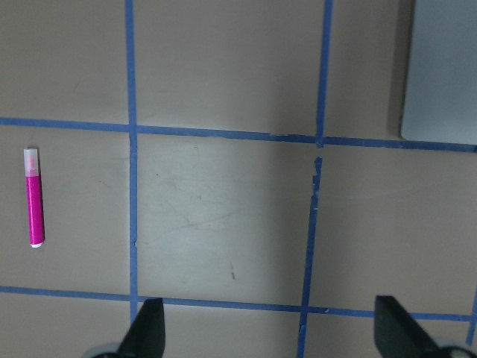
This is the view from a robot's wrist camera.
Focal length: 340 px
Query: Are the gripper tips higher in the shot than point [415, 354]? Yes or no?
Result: Yes.
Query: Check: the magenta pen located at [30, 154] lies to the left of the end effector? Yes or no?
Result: Yes.
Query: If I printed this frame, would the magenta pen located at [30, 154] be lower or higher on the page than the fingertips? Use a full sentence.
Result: The magenta pen located at [30, 154] is higher in the frame.
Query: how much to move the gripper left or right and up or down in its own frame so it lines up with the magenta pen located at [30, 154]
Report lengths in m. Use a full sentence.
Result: The in-plane displacement from the gripper axis to the magenta pen located at [30, 154] amounts to 0.274 m left and 0.060 m up.
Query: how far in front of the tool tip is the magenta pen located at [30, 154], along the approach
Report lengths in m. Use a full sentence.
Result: The forward offset of the magenta pen located at [30, 154] from the gripper's fingertips along the tool axis is 0.277 m.
